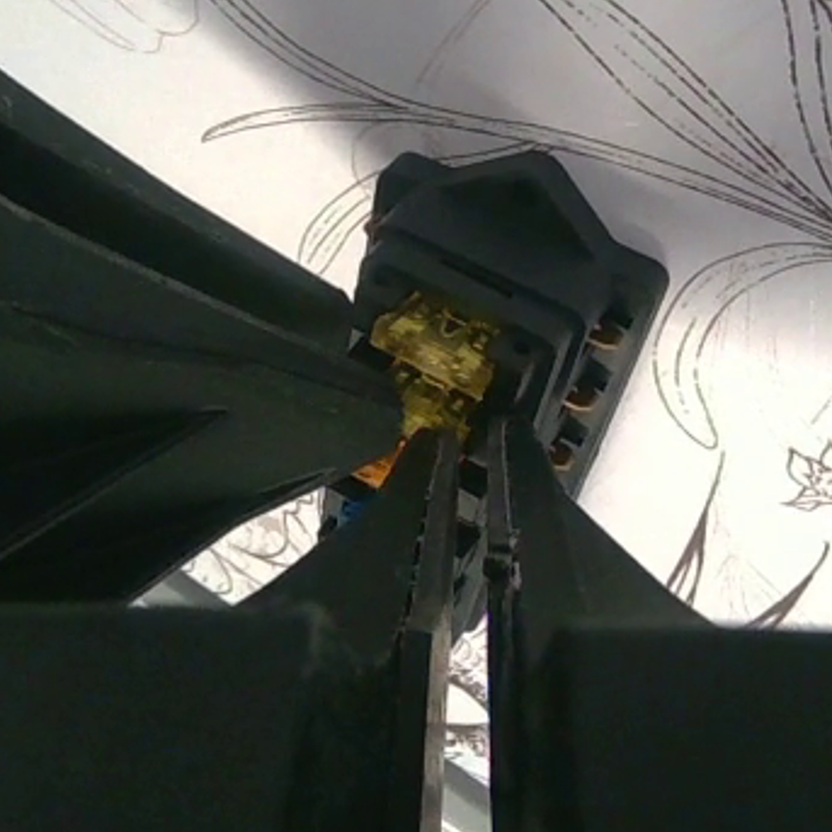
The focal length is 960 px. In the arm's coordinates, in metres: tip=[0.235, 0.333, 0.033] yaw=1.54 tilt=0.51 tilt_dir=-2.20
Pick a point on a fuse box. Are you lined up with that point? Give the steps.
Fuse box: pixel (510, 253)
Where the gripper would land: (534, 318)
Offset right in the image ≈ 0.001 m
Offset up in the image ≈ 0.022 m
Image right, in the arm's axes = (cos(yaw), sin(yaw)) = (cos(1.54), sin(1.54)) = (0.031, 1.000)
Image up, in the arm's axes = (-sin(yaw), cos(yaw)) = (-1.000, 0.031)
Move = offset right × image right + offset up × image up = 0.001 × (0.031, 1.000) + 0.022 × (-1.000, 0.031) = (-0.022, 0.002) m
Goal = tip + move = (0.235, 0.333) + (-0.022, 0.002) = (0.213, 0.335) m
Distance to move = √((-0.022)² + 0.002²) = 0.022 m
Lined up (within 0.02 m)? 0.022 ≥ 0.02, so no
